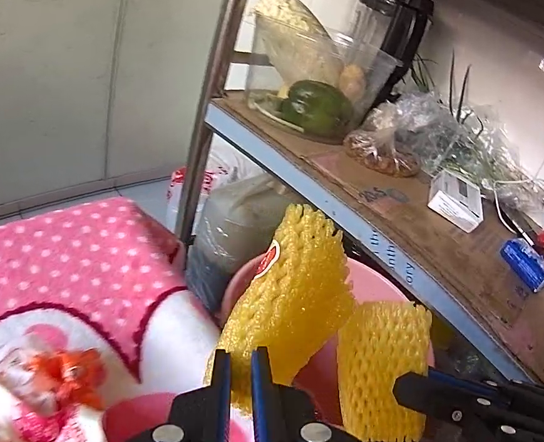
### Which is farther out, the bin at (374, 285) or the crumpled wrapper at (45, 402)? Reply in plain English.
Between the bin at (374, 285) and the crumpled wrapper at (45, 402), the greater distance from the camera belongs to the bin.

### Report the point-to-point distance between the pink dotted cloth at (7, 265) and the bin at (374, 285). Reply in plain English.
The straight-line distance between the pink dotted cloth at (7, 265) and the bin at (374, 285) is 15.0 inches.

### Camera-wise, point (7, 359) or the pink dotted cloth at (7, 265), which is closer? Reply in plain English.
From the camera's viewpoint, the closer of point (7, 359) and the pink dotted cloth at (7, 265) is point (7, 359).

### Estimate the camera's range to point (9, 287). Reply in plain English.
The photo places point (9, 287) at a depth of 9.6 inches.

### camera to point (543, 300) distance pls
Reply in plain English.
The estimated depth of point (543, 300) from the camera is 15.9 inches.

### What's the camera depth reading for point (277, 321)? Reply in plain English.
The camera is separated from point (277, 321) by 5.2 inches.

